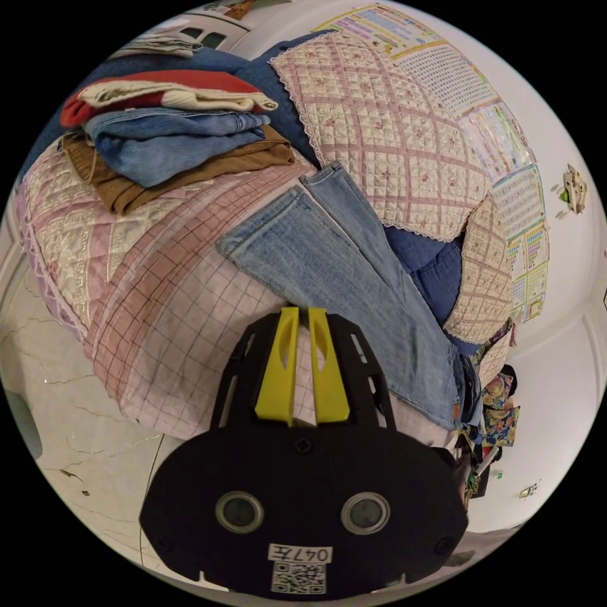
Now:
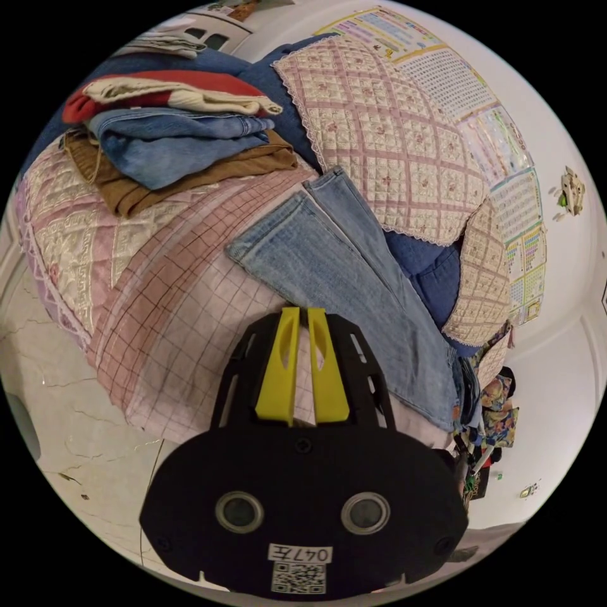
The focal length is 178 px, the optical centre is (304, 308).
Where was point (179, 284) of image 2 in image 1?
[170, 277]
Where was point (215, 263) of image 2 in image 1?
[206, 258]
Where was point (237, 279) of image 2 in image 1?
[228, 273]
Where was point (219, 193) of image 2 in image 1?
[213, 189]
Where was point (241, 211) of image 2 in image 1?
[234, 206]
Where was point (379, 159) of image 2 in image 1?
[377, 153]
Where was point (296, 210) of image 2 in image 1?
[291, 205]
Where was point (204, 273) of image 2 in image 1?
[196, 267]
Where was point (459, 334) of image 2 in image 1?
[461, 331]
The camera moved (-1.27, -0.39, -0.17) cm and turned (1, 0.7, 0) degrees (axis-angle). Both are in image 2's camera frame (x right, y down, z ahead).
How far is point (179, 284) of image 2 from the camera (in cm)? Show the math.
Same point in image 1: (170, 277)
Lens distortion: too large to triangulate
Depth ~ 14.1 cm
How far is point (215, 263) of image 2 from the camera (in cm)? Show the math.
Same point in image 1: (206, 258)
Lens distortion: too large to triangulate
Depth ~ 17.3 cm
